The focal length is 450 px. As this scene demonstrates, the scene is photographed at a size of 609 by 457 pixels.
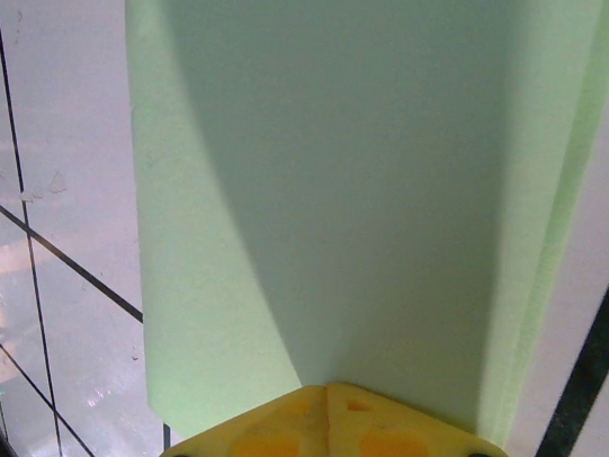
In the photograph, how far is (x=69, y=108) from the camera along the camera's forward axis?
14.1 cm

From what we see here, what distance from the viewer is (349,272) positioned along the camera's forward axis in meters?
0.081

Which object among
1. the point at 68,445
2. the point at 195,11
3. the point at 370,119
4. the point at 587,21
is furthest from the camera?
the point at 68,445

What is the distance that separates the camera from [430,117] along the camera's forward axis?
0.065 meters

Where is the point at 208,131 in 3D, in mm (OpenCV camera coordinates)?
(-21, -21, 98)

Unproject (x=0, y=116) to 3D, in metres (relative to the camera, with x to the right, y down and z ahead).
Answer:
(-0.122, -0.045, 0.182)

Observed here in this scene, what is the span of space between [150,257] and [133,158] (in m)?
0.028

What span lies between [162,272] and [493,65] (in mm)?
97

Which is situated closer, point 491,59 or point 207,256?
point 491,59

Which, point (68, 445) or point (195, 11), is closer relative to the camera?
point (195, 11)

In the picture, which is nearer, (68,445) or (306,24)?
(306,24)

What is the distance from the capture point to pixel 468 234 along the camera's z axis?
0.213 feet

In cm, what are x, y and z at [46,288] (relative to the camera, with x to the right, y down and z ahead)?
(-11.1, 2.6, 19.2)

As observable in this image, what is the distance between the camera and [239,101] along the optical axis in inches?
3.56

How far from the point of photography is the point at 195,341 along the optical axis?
4.74 inches

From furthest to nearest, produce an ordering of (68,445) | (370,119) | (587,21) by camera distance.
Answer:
(68,445) > (370,119) > (587,21)

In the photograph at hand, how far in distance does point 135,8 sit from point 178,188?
4.3 cm

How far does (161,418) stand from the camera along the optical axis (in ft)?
0.483

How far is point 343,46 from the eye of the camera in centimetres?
7.2

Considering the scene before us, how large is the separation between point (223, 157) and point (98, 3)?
5.9 cm

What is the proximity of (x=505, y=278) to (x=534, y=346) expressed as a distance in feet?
0.035

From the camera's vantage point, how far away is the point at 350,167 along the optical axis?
0.076 m
